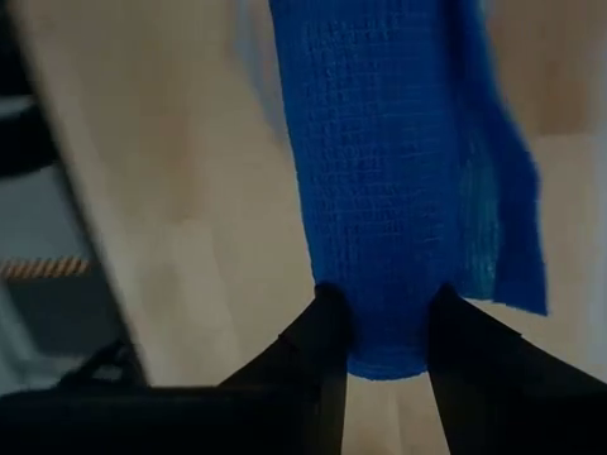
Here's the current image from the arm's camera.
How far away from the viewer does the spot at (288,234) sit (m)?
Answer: I'd say 0.284 m.
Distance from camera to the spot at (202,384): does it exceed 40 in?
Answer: no
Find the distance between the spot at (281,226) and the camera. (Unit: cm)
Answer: About 28.5 cm from the camera.
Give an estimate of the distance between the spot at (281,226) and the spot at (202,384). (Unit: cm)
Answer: Roughly 19.6 cm in a straight line.
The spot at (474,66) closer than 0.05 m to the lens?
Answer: no
